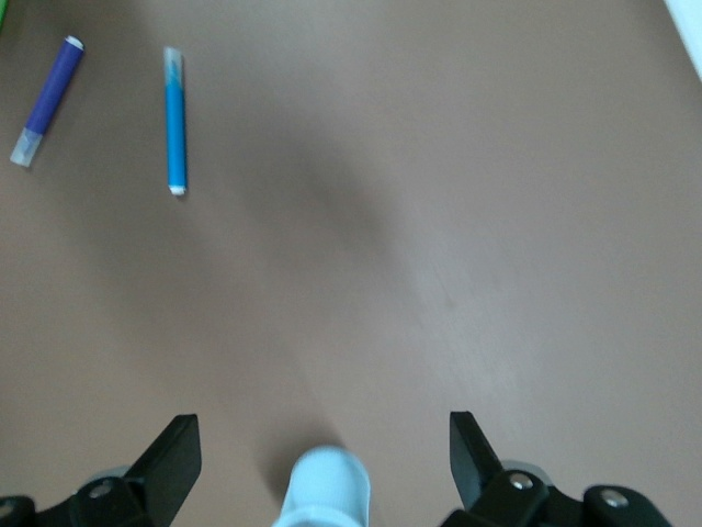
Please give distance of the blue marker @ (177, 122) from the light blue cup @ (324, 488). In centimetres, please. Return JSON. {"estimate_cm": 35.3}
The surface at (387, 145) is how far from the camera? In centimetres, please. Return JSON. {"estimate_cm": 39.2}
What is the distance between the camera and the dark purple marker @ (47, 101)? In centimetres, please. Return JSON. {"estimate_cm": 40.0}
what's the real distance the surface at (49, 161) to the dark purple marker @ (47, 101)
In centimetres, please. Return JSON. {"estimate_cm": 5.7}
